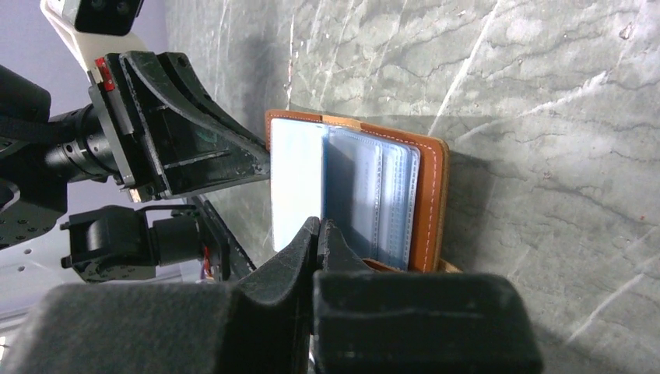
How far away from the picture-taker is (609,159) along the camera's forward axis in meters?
0.085

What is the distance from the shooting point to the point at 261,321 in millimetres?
46

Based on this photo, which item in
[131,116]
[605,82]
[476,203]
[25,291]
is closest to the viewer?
[605,82]

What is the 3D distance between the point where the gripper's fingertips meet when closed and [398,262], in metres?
0.037

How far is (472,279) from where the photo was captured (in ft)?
0.114

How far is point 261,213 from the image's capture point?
0.976 ft

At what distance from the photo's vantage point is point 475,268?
0.122 m

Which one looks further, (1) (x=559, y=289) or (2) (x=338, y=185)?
(2) (x=338, y=185)

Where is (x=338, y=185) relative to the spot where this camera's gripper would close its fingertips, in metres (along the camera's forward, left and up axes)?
(0.008, -0.007, 0.018)

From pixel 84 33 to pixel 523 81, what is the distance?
0.841 ft

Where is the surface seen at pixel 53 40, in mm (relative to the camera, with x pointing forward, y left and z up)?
(538, 455, 232)

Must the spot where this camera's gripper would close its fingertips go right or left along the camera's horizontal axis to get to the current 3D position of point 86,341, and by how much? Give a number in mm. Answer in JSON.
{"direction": "left", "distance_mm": 17}

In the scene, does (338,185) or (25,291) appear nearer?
(338,185)

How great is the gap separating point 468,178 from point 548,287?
4.2 centimetres

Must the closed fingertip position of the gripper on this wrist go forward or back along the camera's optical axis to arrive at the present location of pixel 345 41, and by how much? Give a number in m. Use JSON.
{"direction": "forward", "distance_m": 0.021}

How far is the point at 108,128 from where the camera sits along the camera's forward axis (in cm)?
22.1

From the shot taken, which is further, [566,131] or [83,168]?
[83,168]

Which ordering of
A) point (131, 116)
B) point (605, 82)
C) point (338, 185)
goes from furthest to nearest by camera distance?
point (131, 116)
point (338, 185)
point (605, 82)

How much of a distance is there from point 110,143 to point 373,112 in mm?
182

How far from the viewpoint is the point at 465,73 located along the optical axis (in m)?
0.117

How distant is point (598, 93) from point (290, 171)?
0.464 feet

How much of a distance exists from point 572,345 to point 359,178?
0.089m

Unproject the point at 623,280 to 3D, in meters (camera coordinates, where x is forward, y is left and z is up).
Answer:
(0.085, -0.073, -0.024)

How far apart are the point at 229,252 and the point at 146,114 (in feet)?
0.708

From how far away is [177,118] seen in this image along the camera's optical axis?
0.233 m

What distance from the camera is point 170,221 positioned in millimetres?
439

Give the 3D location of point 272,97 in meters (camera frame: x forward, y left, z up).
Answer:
(0.252, 0.048, 0.066)
